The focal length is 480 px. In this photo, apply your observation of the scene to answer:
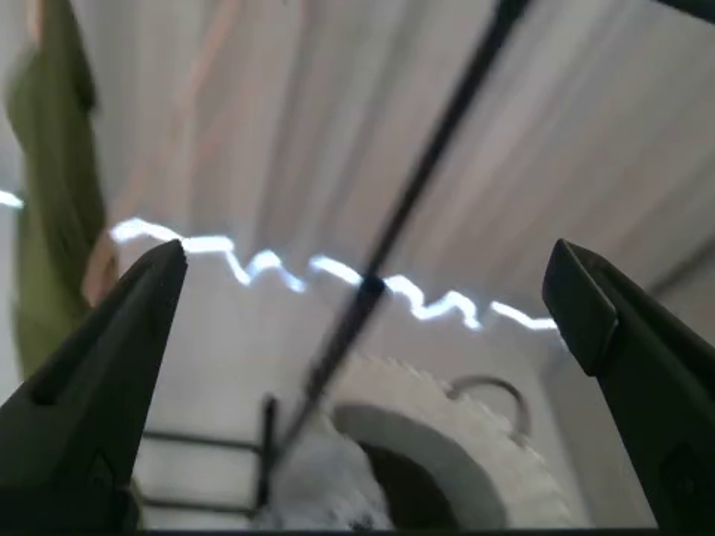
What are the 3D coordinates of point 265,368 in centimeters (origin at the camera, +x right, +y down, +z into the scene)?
(-24.6, 26.6, 126.9)

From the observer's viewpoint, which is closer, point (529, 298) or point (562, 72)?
point (562, 72)

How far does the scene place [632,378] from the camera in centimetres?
14.5

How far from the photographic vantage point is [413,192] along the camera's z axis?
1.561 ft

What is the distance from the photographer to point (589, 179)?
3.924ft

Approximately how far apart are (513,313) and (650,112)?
77.9 cm

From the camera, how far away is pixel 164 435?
107.1 cm

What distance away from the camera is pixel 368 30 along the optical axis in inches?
37.62

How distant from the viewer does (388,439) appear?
102.7cm

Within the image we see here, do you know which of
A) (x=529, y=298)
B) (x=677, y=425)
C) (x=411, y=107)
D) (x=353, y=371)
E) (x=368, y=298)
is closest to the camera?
(x=677, y=425)

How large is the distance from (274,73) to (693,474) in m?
1.051

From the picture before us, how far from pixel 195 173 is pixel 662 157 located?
1.134 m

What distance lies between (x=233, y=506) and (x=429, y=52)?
105.2 centimetres

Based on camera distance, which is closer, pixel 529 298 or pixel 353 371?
pixel 353 371

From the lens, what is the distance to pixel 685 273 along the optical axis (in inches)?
52.11

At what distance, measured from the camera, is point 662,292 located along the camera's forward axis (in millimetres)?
1378

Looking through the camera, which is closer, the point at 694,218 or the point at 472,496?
the point at 472,496

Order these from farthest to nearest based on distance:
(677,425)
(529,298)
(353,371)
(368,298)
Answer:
(529,298) > (353,371) > (368,298) > (677,425)

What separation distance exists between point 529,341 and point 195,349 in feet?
3.575

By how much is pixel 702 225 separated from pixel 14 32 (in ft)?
5.575

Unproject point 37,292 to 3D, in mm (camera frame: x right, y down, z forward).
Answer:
(-318, 24, 457)

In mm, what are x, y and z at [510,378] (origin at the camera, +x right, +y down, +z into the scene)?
(478, 349, 1543)

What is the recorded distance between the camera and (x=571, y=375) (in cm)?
152.2
